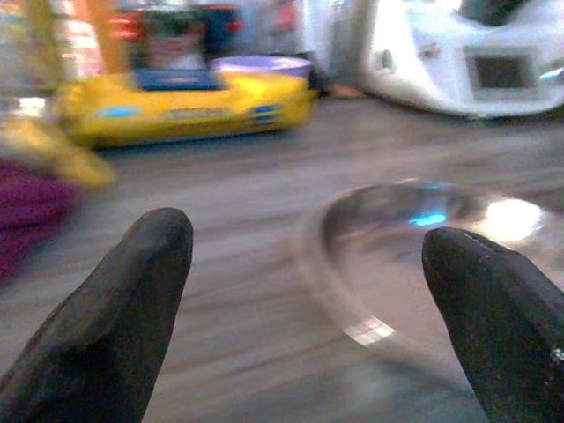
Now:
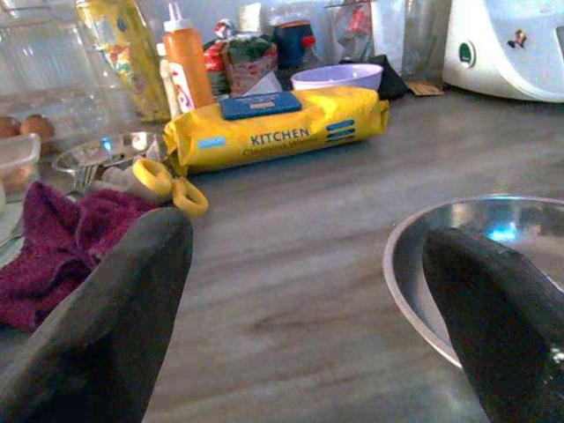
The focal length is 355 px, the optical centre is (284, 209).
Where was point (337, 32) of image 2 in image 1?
[268, 23]
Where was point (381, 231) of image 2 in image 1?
[298, 214]
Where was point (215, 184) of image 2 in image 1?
[122, 157]
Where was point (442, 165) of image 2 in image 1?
[362, 158]
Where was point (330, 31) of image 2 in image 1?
[261, 21]
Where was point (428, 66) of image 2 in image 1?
[353, 70]
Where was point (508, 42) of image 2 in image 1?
[425, 52]
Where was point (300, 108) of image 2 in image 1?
[226, 87]
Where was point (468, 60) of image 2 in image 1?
[389, 66]
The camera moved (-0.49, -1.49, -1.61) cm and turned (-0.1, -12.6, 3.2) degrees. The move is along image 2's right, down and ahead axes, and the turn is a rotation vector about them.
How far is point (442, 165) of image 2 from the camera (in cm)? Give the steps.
In image 1: (362, 158)
Lens distortion: small
Corrected for the turn = (362, 158) rotated by (0.1, 12.6, -3.2) degrees = (446, 147)
Disparity in y = 147 - 165 = -18 px
Pixels from centre = 147 - 209 = -62 px
Depth = (focal length · move down - pixels from centre · move ahead) / disparity = (355 · (-1.49) - (-62) · (-1.61)) / (-18) = (-528.95 - 99.82) / (-18) = -628.77 / (-18) = 34.9 cm
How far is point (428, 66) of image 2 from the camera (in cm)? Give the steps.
In image 1: (353, 70)
Lens distortion: small
Corrected for the turn = (353, 70) rotated by (0.1, 12.6, -3.2) degrees = (430, 54)
Disparity in y = 54 - 66 = -12 px
Pixels from centre = 54 - 209 = -155 px
Depth = (focal length · move down - pixels from centre · move ahead) / disparity = (355 · (-1.49) - (-155) · (-1.61)) / (-12) = (-528.95 - 249.55) / (-12) = -778.5 / (-12) = 64.9 cm
